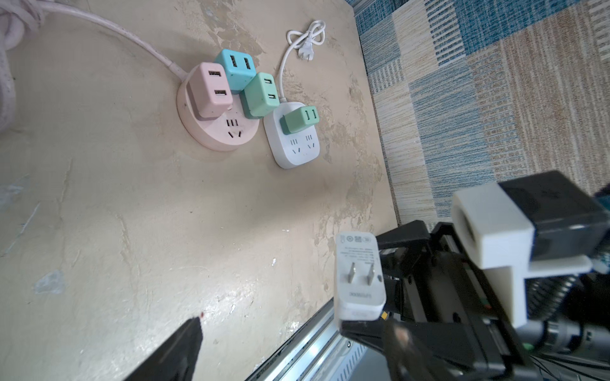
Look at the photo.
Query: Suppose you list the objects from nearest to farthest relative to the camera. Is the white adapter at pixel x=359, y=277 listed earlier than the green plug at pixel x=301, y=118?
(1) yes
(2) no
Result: 1
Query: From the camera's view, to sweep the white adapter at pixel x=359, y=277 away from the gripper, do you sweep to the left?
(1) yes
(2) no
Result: 2
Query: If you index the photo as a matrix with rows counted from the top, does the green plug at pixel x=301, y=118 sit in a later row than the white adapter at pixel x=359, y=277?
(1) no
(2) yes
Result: 1
